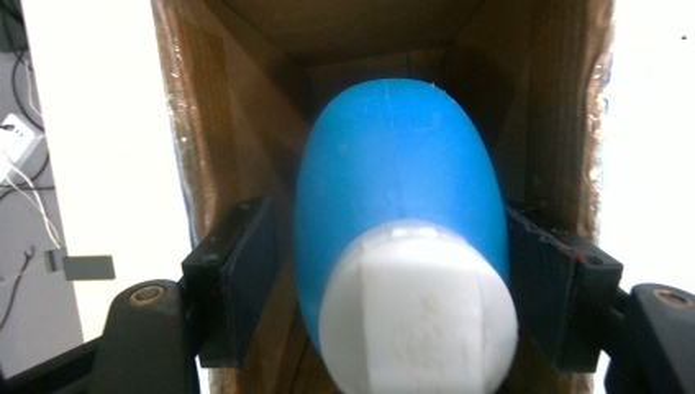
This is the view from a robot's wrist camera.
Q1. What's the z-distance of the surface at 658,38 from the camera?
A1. 221mm.

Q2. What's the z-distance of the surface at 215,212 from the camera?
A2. 82mm.

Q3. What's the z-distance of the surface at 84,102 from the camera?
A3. 285mm.

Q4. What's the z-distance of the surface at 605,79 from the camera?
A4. 79mm.

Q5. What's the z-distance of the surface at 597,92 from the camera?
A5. 78mm.

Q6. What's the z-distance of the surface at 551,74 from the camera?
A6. 97mm.

